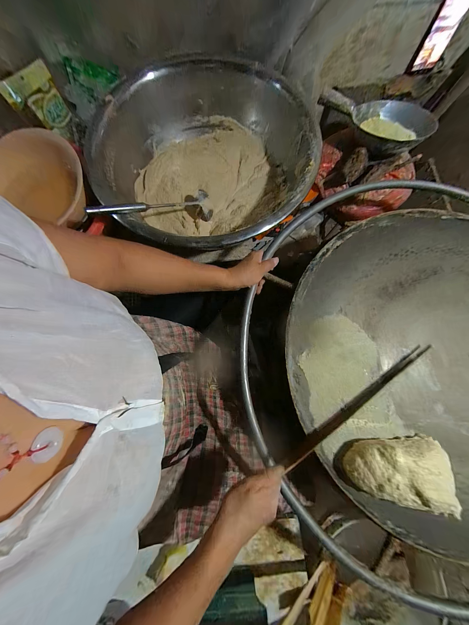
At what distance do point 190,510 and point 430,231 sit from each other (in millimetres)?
779

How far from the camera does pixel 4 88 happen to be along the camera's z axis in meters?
0.549

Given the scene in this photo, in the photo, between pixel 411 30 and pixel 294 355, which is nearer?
pixel 294 355

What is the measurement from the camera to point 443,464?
1.071 ft

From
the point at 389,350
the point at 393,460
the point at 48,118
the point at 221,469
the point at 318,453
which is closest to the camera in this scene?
the point at 393,460

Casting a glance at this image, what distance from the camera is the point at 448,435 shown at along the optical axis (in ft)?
1.218

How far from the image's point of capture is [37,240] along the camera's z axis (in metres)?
0.196

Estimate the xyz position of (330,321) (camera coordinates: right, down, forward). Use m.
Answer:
(0.189, 0.018, 0.418)

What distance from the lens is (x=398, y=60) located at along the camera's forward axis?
0.682 meters

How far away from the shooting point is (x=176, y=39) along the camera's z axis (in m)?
0.572

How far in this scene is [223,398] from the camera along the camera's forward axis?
0.569 meters

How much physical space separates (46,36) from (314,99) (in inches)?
31.26

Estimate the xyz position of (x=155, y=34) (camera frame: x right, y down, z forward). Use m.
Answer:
(-0.224, -0.792, 0.607)

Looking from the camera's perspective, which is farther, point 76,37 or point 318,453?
point 76,37

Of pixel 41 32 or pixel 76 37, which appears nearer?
pixel 41 32

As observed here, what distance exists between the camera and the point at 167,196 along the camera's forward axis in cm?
68.0

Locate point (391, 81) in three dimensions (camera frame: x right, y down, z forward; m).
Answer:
(0.531, -0.781, 0.720)

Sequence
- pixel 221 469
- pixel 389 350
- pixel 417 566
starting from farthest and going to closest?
pixel 417 566, pixel 221 469, pixel 389 350

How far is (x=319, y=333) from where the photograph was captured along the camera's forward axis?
0.413 meters

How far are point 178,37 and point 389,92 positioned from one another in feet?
2.317

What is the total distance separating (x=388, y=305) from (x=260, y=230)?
0.312 m

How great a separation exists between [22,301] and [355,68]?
110.6cm

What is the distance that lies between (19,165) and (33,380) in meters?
0.802
